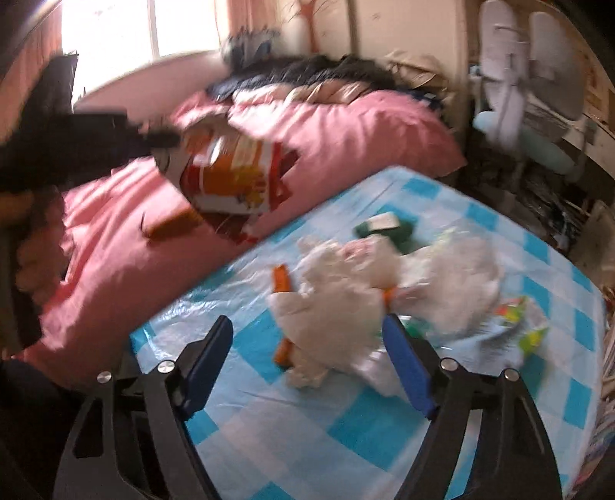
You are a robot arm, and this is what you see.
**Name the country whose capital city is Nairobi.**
Kenya

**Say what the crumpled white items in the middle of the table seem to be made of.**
Thin plastic

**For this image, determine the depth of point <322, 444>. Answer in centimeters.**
12.6 centimetres

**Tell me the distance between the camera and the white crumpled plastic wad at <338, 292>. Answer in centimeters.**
16.9 centimetres

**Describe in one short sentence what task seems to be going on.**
A gripper is picking up crumpled packaging and wrappers, seemingly to clear the table.

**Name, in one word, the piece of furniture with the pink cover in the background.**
Bed

